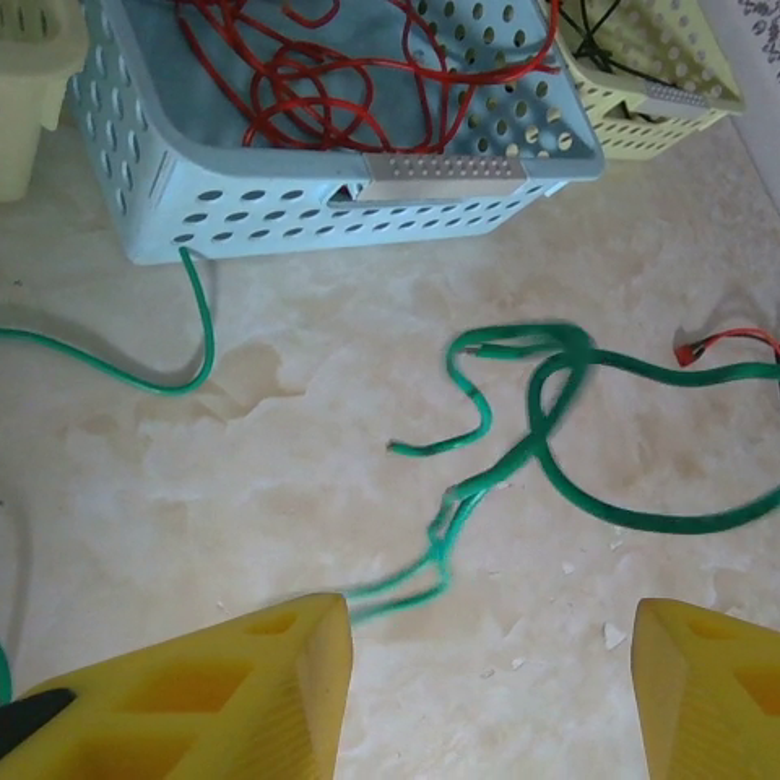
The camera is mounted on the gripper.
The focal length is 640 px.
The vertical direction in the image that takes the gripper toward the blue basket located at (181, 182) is up.
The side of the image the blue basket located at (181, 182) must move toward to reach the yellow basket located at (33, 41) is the left.
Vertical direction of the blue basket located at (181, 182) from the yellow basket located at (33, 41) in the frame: down
